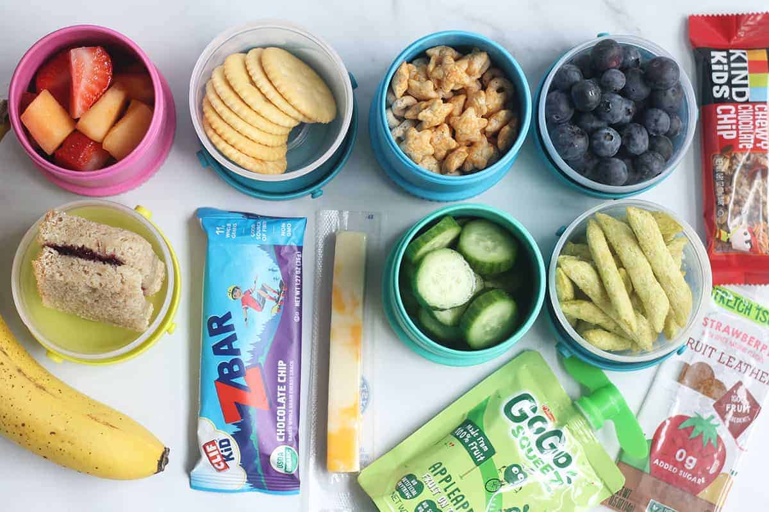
camera to the plastic bento container located at 304,138 distance pls Approx. 52.6 centimeters.
Tell me the distance between the camera and the cheese stick plastic wrapper located at 343,360. Approx. 50.8 centimeters.
distance the plastic bento container located at 304,138 and the pink bowl located at 137,157 Approx. 9.0 centimeters.
Estimate the distance from the camera to the pink bowl located at 137,157. Approx. 48.3 centimeters.
Could you estimate how far the point at 733,257 is from the camera? Approx. 52.6 centimeters.
